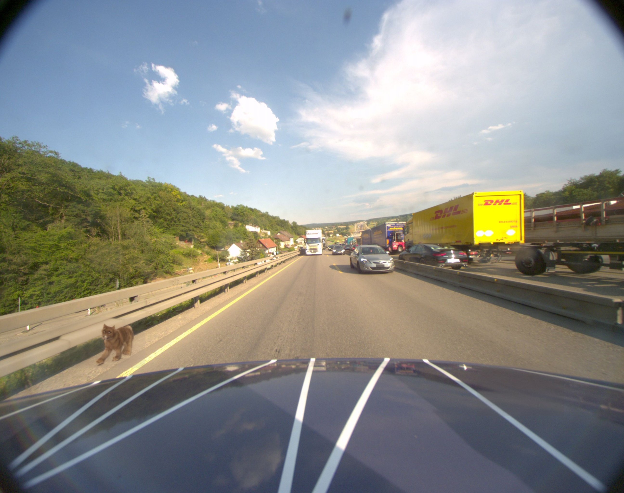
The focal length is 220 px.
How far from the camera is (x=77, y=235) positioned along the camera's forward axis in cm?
3457

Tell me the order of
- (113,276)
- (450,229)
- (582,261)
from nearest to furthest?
(582,261), (450,229), (113,276)

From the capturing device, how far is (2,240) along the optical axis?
2805 cm

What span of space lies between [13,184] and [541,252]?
6235 cm

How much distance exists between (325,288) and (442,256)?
5810 millimetres

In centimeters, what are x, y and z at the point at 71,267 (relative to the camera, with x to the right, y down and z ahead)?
(-3437, 269, 3120)

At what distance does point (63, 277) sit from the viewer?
31060 mm

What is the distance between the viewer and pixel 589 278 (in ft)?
27.3

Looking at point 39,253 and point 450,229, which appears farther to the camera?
point 39,253

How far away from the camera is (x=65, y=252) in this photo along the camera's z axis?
30.7 metres

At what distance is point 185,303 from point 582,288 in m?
11.4

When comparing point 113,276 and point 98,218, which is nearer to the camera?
point 113,276

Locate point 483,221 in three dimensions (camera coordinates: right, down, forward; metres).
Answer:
(8.91, -1.45, 11.49)

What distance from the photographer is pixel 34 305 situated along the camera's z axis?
94.4ft

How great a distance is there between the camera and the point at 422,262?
11.4 metres

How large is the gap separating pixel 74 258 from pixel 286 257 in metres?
35.0

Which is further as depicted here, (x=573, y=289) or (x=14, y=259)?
(x=14, y=259)

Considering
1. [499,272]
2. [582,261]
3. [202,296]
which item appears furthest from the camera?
[499,272]

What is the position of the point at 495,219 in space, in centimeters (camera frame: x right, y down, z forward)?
(957, -153, 1148)

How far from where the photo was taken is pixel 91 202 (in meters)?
43.7

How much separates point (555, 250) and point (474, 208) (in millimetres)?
3860

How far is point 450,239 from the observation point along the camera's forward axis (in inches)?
533

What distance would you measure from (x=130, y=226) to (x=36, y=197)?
14268 millimetres
